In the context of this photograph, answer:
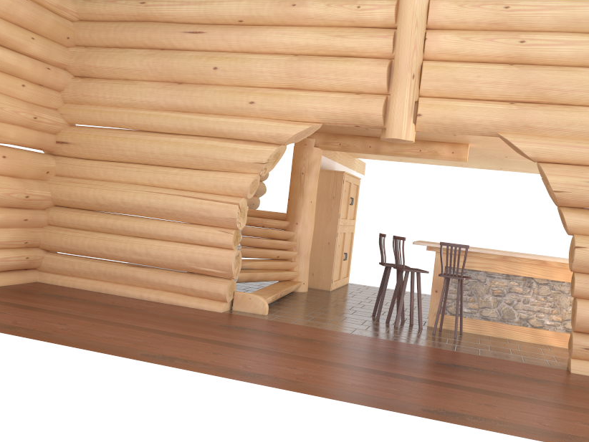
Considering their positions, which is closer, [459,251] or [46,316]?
[46,316]

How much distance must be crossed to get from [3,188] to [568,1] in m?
7.72

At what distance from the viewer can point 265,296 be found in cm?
948

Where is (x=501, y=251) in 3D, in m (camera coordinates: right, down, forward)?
(3.15, 0.47, 9.70)

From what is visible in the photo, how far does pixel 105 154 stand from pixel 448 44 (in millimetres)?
5179

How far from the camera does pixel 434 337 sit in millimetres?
8882

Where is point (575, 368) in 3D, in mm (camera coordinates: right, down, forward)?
(3312, 1738, 7564)

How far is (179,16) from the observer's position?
923 cm

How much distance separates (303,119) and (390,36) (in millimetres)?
1578

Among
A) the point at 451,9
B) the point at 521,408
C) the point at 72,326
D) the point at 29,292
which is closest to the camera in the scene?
the point at 521,408

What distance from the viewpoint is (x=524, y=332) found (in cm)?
937

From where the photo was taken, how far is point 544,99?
309 inches

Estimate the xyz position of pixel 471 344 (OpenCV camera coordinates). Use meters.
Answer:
(2.39, 1.67, 8.62)

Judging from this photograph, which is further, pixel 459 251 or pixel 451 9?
pixel 459 251

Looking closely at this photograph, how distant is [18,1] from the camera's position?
8458 millimetres

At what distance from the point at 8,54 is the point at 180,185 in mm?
2874

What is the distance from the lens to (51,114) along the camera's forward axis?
947cm

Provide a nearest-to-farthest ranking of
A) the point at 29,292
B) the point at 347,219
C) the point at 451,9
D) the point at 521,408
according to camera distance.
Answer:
the point at 521,408
the point at 451,9
the point at 29,292
the point at 347,219

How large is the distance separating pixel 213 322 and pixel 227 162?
7.58 feet

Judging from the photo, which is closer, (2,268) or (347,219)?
(2,268)

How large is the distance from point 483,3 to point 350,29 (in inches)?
67.8

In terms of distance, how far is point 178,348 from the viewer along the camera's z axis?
6495 mm

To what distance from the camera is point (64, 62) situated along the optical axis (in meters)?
9.55
